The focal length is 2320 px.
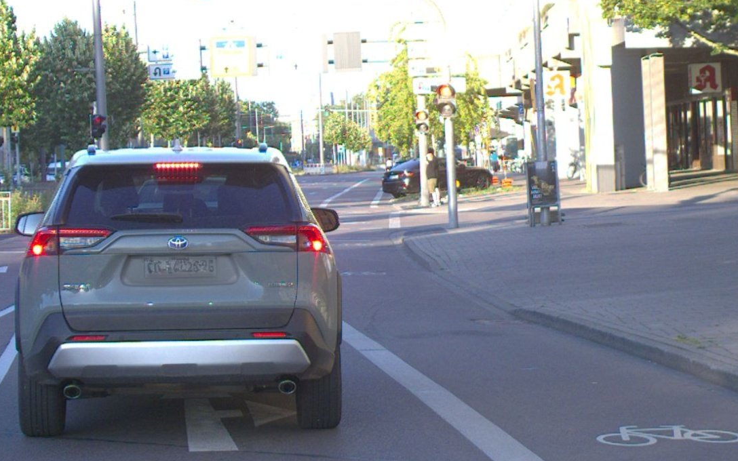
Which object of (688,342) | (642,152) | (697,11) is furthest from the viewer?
(642,152)

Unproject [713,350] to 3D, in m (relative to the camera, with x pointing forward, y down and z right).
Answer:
(17.34, 0.89, 2.57)

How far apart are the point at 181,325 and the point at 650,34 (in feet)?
191

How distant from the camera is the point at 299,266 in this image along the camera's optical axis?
12407mm

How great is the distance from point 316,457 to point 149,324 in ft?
3.72

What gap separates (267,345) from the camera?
40.5ft

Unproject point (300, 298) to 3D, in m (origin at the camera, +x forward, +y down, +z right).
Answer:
(12.40, 0.36, -0.37)

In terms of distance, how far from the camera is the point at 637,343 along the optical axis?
19.2 meters

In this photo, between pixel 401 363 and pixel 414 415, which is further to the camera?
pixel 401 363

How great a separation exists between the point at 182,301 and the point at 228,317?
26 cm

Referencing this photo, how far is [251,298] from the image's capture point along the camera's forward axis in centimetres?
1238

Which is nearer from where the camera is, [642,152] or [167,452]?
[167,452]

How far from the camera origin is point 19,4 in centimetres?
6796

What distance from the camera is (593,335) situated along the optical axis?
20.9 m

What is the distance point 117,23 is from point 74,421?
65323mm

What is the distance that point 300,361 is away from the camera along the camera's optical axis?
1235 cm

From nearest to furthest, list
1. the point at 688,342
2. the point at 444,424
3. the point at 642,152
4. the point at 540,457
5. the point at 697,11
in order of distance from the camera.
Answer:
the point at 540,457 < the point at 444,424 < the point at 688,342 < the point at 697,11 < the point at 642,152

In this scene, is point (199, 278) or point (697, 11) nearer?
point (199, 278)

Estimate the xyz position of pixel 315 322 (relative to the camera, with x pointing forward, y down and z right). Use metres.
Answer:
(12.43, 0.49, -0.29)

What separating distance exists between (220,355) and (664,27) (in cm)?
5811

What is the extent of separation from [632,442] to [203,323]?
2.45 meters

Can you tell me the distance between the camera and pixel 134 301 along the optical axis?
1234 centimetres

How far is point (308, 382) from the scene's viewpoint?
40.8 ft
